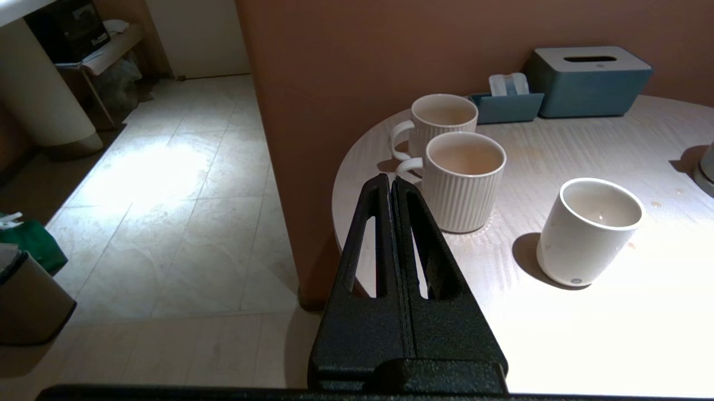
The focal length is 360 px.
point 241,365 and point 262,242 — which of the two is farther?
point 262,242

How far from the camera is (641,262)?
1.358 feet

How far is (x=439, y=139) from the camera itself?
0.45 metres

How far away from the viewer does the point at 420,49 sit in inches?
26.32

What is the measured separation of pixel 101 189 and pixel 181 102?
799 millimetres

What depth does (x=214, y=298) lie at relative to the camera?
1194 mm

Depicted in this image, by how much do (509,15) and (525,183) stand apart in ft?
1.08

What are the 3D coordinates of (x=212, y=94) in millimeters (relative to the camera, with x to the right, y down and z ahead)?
(-901, -698, 2232)

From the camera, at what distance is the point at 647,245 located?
0.43 meters

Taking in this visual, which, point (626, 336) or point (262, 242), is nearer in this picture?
point (626, 336)

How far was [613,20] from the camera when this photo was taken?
0.65 metres

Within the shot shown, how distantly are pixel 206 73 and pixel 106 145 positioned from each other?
3.020 ft

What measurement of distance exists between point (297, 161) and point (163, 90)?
1.91 meters

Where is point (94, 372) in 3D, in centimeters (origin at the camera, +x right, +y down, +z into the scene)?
(-77.3, 49.2, 104.3)

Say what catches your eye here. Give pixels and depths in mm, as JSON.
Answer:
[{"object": "small plain cup", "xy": [590, 231], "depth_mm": 332}]

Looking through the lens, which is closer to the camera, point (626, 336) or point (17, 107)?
point (626, 336)

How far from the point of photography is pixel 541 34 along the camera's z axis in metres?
0.66

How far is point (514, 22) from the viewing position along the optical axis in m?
0.65
